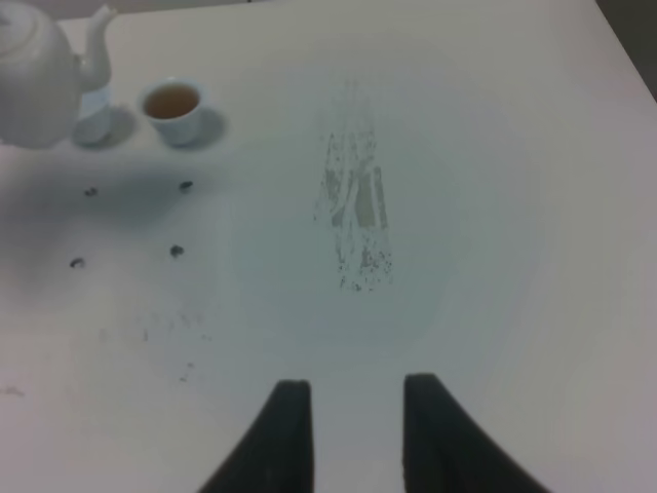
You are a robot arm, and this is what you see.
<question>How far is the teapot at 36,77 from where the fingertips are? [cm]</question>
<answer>roughly 34.0 cm</answer>
